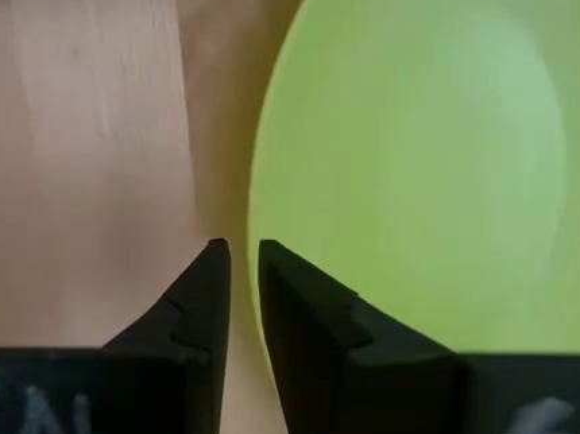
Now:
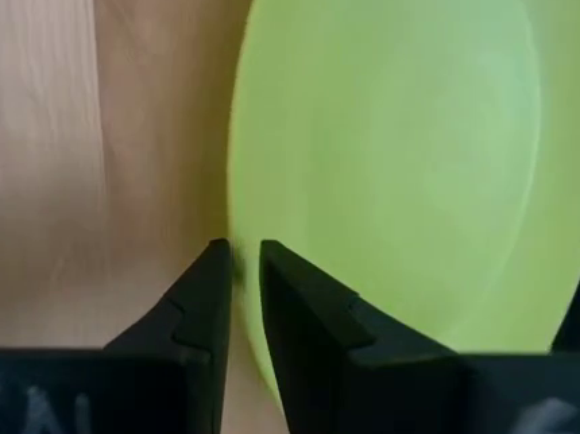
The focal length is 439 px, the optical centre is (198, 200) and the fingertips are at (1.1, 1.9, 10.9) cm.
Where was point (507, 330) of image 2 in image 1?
[554, 328]
